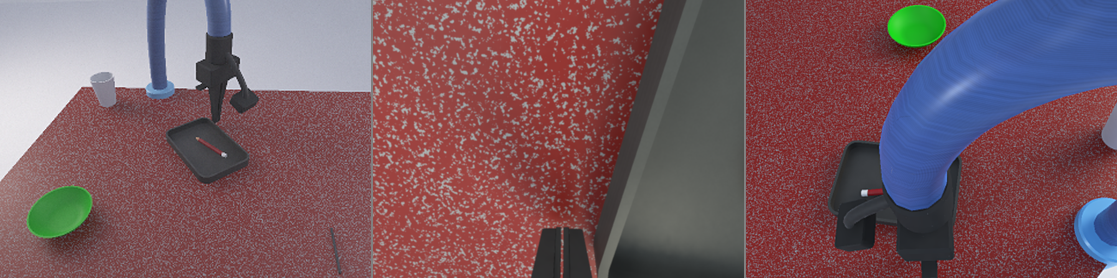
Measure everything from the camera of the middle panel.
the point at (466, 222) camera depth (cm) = 12.3
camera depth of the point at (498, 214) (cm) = 12.0
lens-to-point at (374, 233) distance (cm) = 12.7
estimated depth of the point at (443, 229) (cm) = 12.5
